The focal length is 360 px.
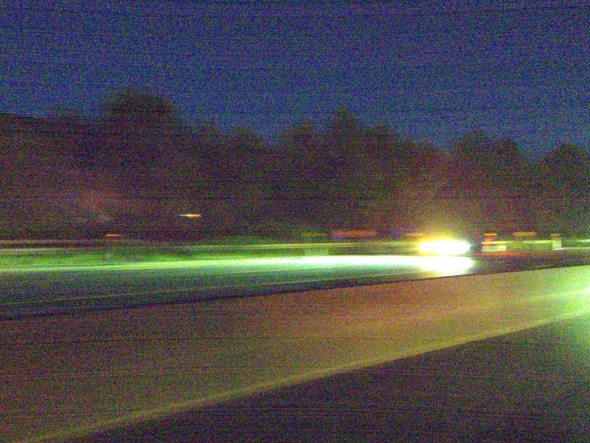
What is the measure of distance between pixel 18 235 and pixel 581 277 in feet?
80.2

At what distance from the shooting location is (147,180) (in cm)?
2567

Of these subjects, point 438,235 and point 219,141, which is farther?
point 438,235

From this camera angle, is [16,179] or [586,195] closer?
[16,179]

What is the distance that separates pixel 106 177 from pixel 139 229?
427 cm

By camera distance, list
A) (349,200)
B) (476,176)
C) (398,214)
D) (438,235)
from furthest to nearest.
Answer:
(476,176) → (438,235) → (398,214) → (349,200)

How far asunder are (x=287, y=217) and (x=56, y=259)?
17.7 metres

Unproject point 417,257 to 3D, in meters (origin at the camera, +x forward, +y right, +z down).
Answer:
(20.93, 6.92, 1.98)

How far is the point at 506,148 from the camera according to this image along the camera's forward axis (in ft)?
180

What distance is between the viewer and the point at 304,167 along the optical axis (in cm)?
3814

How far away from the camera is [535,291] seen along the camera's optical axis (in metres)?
6.27

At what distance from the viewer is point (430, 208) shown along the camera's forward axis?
3795 cm

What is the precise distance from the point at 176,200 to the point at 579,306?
2269 centimetres

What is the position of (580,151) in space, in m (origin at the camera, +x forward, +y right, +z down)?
(64.28, 48.65, -11.48)

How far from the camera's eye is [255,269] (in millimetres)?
13712

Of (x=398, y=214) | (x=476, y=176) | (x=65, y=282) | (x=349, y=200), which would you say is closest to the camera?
(x=65, y=282)

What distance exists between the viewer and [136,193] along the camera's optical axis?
2482cm

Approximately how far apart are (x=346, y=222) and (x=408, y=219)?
7.34m

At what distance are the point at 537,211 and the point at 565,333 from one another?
173 ft

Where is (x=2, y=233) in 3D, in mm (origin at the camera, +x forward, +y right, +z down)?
(18708, -15586, 617)

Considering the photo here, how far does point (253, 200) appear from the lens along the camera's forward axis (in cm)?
2943

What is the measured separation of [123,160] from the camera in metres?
26.2

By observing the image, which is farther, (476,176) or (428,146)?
(476,176)
